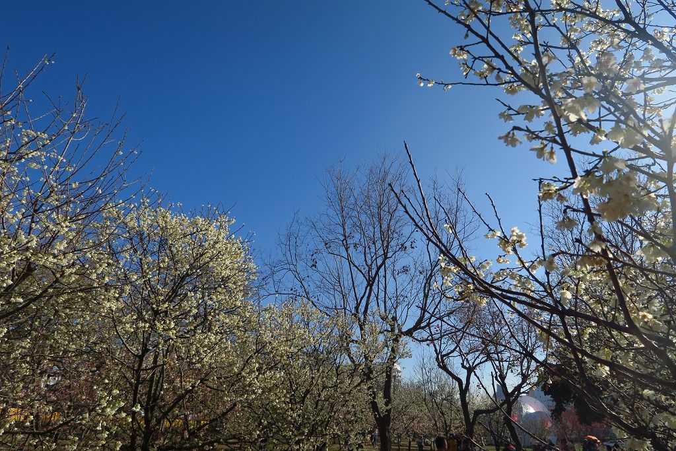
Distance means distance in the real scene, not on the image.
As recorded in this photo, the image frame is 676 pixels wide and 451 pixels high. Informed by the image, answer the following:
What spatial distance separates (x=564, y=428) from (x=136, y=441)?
29086 mm

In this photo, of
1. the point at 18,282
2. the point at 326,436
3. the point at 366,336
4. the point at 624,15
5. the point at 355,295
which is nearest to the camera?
the point at 624,15

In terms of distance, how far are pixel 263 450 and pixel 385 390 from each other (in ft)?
14.9

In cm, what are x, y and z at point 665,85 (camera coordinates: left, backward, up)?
(-160, -196, 68)

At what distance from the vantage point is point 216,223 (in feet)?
25.2

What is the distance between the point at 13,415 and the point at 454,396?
998 inches

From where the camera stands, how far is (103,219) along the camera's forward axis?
6230mm

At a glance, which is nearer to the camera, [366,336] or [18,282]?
[18,282]

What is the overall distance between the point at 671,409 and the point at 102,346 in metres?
6.39

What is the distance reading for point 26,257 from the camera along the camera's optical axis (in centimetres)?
425

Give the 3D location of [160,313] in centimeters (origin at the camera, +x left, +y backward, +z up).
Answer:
(262, -593, -130)

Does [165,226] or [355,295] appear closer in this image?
[165,226]

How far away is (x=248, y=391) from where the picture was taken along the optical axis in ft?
22.2

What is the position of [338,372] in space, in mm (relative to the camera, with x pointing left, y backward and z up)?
(-7, -8492, -3110)

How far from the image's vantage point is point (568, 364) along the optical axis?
279cm

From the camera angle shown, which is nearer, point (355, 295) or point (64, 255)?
point (64, 255)

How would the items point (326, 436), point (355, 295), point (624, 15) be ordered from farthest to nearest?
point (355, 295)
point (326, 436)
point (624, 15)

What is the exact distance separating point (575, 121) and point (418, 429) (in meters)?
32.8

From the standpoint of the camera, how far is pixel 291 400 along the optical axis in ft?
27.1

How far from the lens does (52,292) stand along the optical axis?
15.6 feet

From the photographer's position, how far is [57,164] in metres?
4.36

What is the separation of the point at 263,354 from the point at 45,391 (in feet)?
11.9

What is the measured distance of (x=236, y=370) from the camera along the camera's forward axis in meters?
7.20
